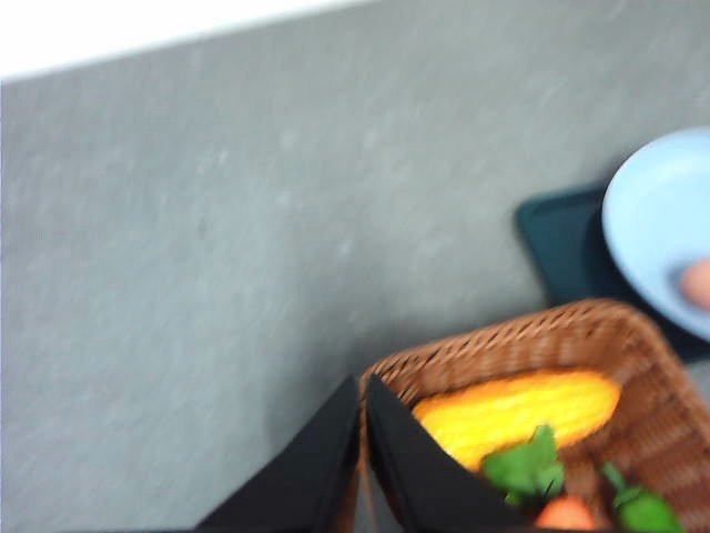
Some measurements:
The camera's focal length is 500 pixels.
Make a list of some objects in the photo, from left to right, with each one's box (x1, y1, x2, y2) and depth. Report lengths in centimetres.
brown wicker basket: [361, 300, 710, 533]; 30.9 cm
yellow toy corn: [413, 369, 620, 470]; 29.6 cm
green toy vegetable: [481, 425, 565, 505]; 29.1 cm
dark teal tray: [516, 185, 710, 361]; 43.8 cm
light blue plate: [602, 128, 710, 341]; 44.0 cm
green toy vegetable: [602, 463, 686, 533]; 28.5 cm

